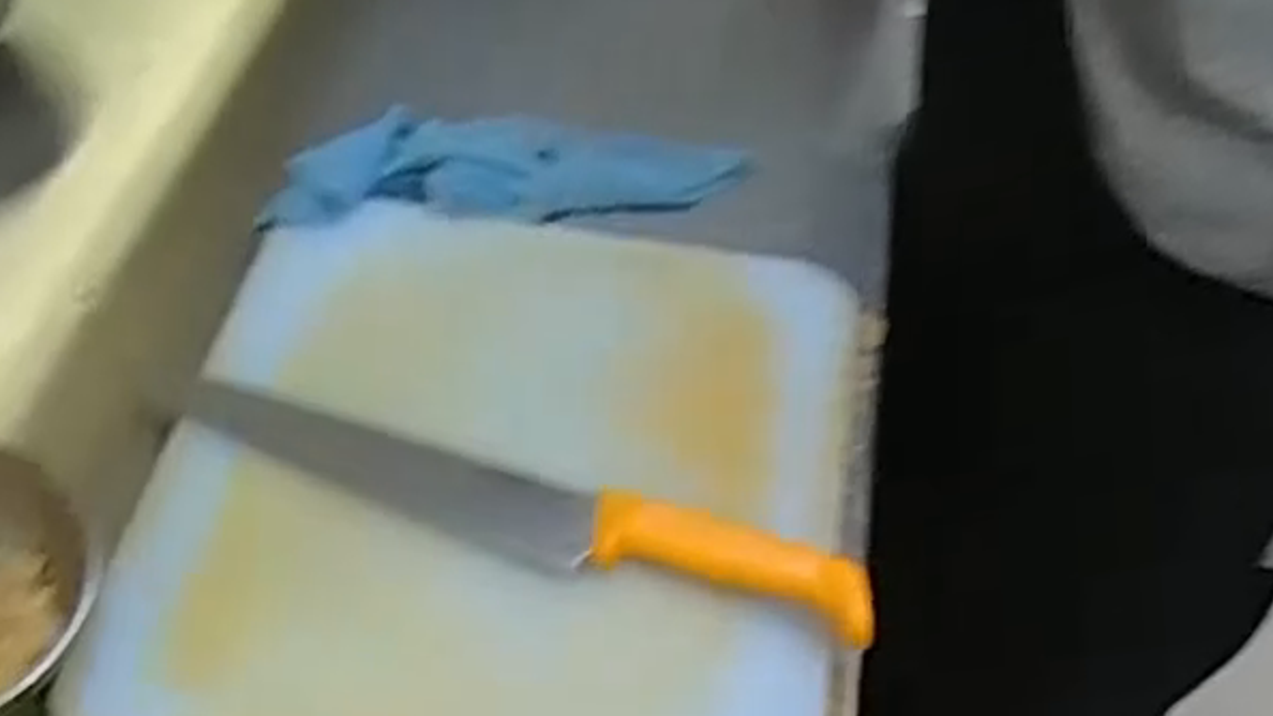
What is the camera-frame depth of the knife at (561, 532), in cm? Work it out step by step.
Edges: (180, 420), (873, 606)
Real size across the line of sight ~ 35.1 cm
Size in the image = sqrt((873 - 180)**2 + (606 - 420)**2) = 718 px
Focal length ~ 1420 px
Depth = focal length * real size / size in the image = 1420 * 35.1 / 718 = 69.4 cm
